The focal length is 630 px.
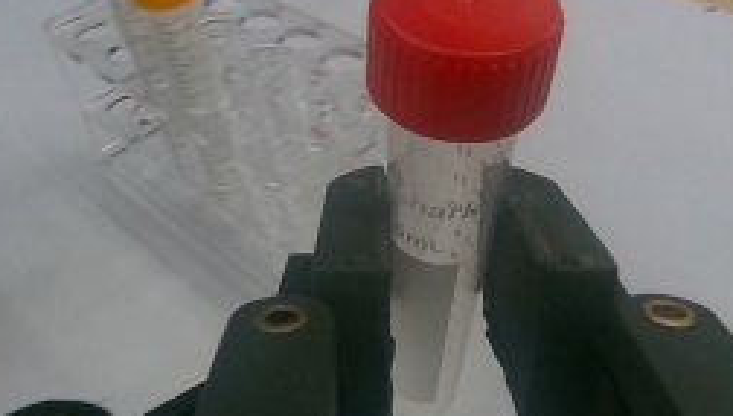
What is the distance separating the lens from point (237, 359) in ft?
0.217

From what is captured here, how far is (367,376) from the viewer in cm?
7.8

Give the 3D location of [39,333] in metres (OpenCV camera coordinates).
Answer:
(-0.128, 0.049, 0.250)

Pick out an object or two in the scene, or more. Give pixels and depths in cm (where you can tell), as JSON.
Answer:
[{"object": "tube", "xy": [437, 257]}, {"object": "red cap", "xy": [466, 39], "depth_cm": 5.8}, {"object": "clear rack", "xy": [257, 126]}]

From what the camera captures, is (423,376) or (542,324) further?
(423,376)

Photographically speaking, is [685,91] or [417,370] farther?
[685,91]

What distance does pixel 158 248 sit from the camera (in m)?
0.277

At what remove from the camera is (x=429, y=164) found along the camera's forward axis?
2.71 inches

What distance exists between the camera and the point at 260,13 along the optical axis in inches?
10.79

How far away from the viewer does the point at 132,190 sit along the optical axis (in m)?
0.304

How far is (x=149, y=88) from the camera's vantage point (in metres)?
0.241

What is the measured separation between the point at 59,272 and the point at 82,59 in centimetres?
8.9

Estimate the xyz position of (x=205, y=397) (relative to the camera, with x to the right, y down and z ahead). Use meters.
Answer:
(-0.015, 0.018, 0.060)

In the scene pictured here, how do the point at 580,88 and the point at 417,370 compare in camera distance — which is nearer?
the point at 417,370

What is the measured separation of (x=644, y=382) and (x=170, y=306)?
0.725ft

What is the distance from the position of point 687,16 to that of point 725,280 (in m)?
0.206

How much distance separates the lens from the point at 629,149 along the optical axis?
303 mm

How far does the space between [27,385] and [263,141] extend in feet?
0.418
